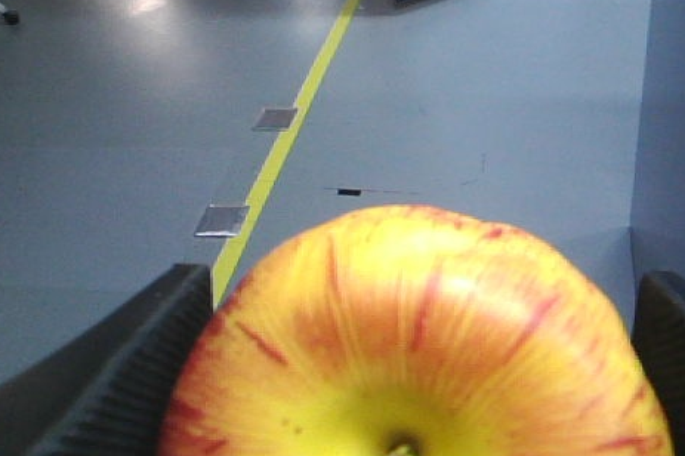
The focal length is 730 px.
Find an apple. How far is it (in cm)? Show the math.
Pixel: (412, 361)
Edges: (188, 361), (636, 361)
Span in the image = 636 − 188 = 448 px
Physical span ≈ 5.7 cm
Depth = focal length × physical span ÷ span in the image = 730 × 5.7 ÷ 448 = 9.3 cm
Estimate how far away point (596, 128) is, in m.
2.068
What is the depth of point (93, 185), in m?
2.102
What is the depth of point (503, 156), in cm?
201.6
